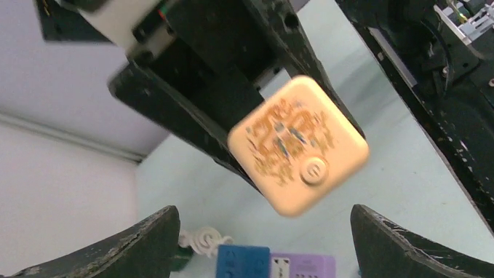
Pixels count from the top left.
Toward the beige cube socket seen at column 298, row 147: does the purple power strip seen at column 305, row 272 go closer to the camera or farther from the camera? Answer in JSON.
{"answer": "closer"}
The gripper's maximum opening is 94 mm. Is the beige cube socket seen at column 298, row 147 narrow enough to go between the fingers? Answer in JSON.
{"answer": true}
In the image, should the beige cube socket seen at column 298, row 147 move up or down to reach the purple power strip seen at column 305, row 272? Answer in JSON.
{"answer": "down"}
